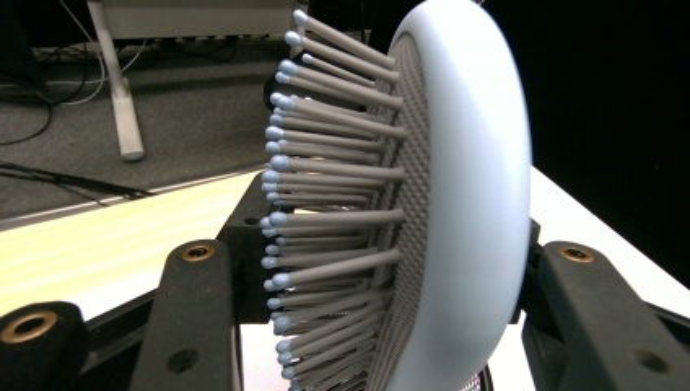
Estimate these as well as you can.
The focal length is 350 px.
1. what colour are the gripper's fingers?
the gripper's fingers are black.
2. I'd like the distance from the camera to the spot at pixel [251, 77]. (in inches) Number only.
66.2
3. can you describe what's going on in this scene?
a pale blue hairbrush with grey, ball-tipped bristles is upright between the black parts of a gripper. there's a light-coloured tabletop below it, and behind that a grey floor with some cables and a pale furniture leg.
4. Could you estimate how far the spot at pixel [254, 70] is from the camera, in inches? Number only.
68.2
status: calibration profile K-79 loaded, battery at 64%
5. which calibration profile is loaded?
the loaded calibration profile is K-79.
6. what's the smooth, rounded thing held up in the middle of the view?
a hairbrush
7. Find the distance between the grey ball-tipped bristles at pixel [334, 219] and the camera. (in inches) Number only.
3.0
